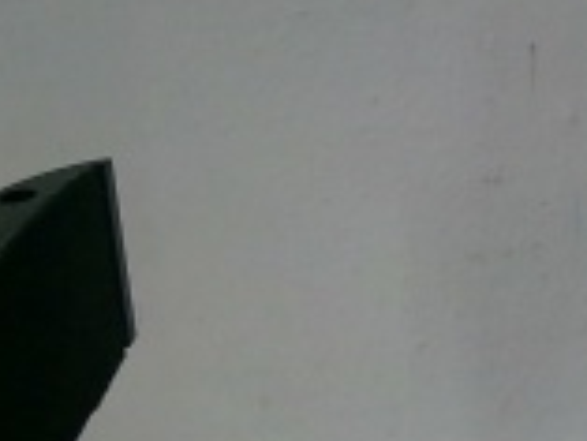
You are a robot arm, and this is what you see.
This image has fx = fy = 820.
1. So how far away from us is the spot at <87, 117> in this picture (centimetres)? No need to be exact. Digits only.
27
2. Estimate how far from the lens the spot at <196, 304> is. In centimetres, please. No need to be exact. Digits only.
29
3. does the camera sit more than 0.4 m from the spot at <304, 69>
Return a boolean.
false
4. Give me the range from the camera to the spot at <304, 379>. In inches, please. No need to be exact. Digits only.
12
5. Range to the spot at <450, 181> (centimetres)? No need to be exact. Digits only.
26
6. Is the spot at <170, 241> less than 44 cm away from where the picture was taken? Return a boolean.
true
